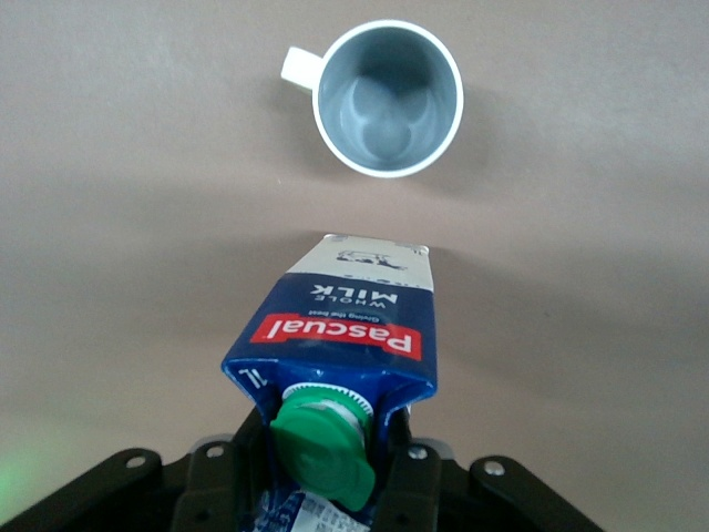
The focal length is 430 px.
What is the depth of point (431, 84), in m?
0.296
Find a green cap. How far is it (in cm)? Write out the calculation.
Position in the image: (321, 427)
Opposite edges: (318, 385), (325, 497)
Size in pixels = sqrt((325 - 318)**2 + (497 - 385)**2) = 112 px
Actual size ~ 3.4 cm
Depth = focal length * actual size / size in pixels = 430 * 3.4 / 112 = 13.1 cm
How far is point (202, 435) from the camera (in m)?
0.420
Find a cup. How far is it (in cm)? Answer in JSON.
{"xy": [384, 85], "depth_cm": 31.7}
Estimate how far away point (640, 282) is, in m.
0.344
